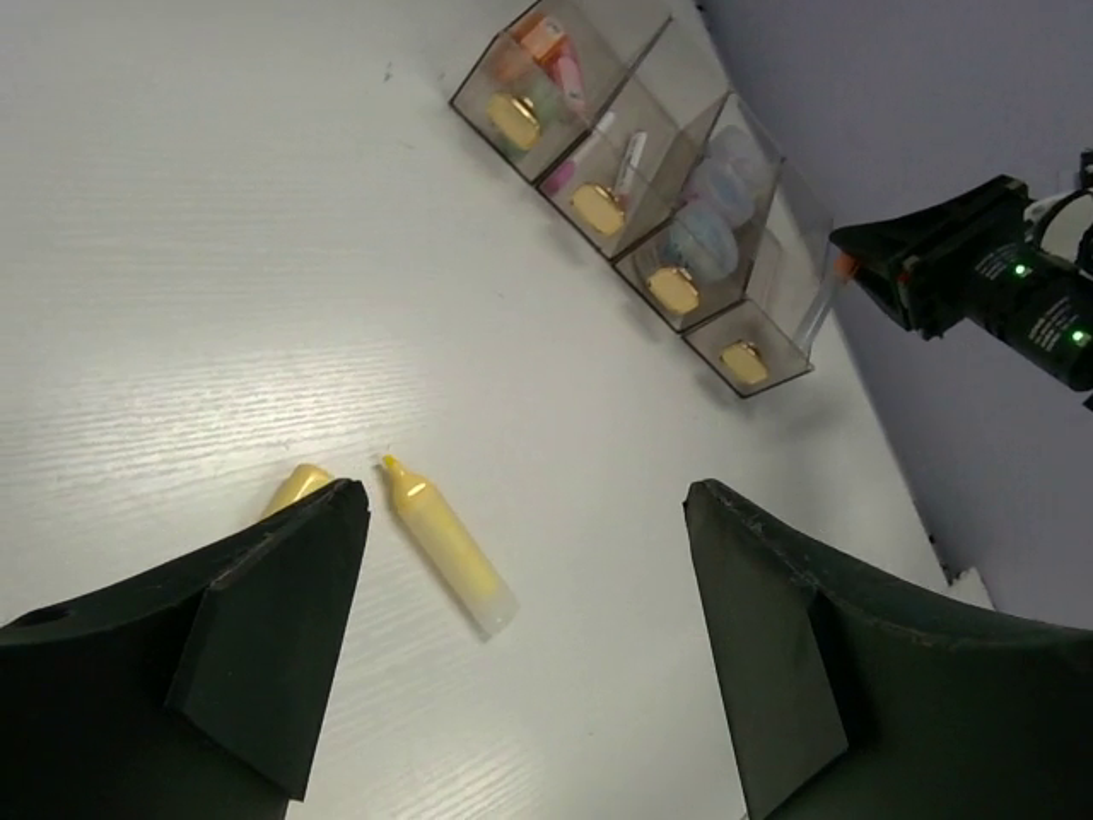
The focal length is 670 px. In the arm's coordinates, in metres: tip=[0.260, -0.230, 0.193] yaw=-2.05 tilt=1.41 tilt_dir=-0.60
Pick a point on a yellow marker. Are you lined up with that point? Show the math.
Yellow marker: at (446, 547)
Going straight down, the gripper lands at: (281, 619)
Gap right in the image ≈ 0.069 m
Gap up in the image ≈ 0.040 m
Image right, in the arm's axes = (cos(yaw), sin(yaw)) = (cos(-2.05), sin(-2.05)) = (-0.461, -0.887)
Image up, in the arm's axes = (-sin(yaw), cos(yaw)) = (0.887, -0.461)
Move = gap right · image right + gap up · image up = 0.069 · (-0.461, -0.887) + 0.040 · (0.887, -0.461) = (0.004, -0.080) m
Goal = tip + move = (0.260, -0.230) + (0.004, -0.080) = (0.264, -0.310) m
Distance to move = √(0.004² + (-0.080)²) = 0.080 m
Lined up (within 0.02 m)? 0.080 ≥ 0.02, so no
